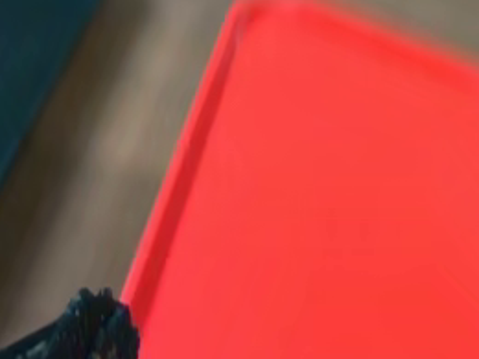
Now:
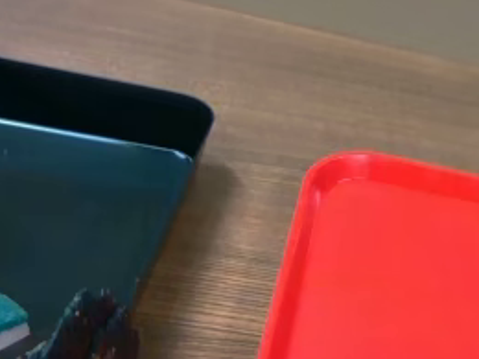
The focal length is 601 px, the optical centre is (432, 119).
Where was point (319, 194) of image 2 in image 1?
[241, 34]
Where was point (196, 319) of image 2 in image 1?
[97, 151]
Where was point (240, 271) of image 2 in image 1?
[150, 104]
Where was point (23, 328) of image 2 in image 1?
out of view
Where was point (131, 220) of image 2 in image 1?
[33, 32]
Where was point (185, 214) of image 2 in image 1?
[94, 33]
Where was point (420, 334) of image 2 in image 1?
[325, 190]
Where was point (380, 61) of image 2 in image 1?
out of view
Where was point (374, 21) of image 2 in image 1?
out of view
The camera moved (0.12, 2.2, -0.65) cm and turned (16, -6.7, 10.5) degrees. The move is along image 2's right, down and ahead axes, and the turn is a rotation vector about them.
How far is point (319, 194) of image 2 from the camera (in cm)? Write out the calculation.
Match in image 1: (241, 34)
Lens distortion: small
With the camera's turn undone = (241, 34) rotated by (-16, 6.7, -10.5) degrees = (318, 231)
Shift in y = 231 - 194 = 37 px
Pixels from centre = 231 - 119 = 112 px
Depth = (focal length * move down - pixels from centre * move ahead) / shift = (601 * 2.2 - 112 * (-0.65)) / 37 = (1322.2 - (-72.8)) / 37 = 1395 / 37 = 37.7 cm
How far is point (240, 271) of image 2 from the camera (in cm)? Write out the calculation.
Match in image 1: (150, 104)
Lens distortion: small
With the camera's turn undone = (150, 104) rotated by (-16, 6.7, -10.5) degrees = (239, 317)
Shift in y = 317 - 271 = 46 px
Pixels from centre = 317 - 119 = 198 px
Depth = (focal length * move down - pixels from centre * move ahead) / shift = (601 * 2.2 - 198 * (-0.65)) / 46 = (1322.2 - (-128.7)) / 46 = 1450.9 / 46 = 31.5 cm
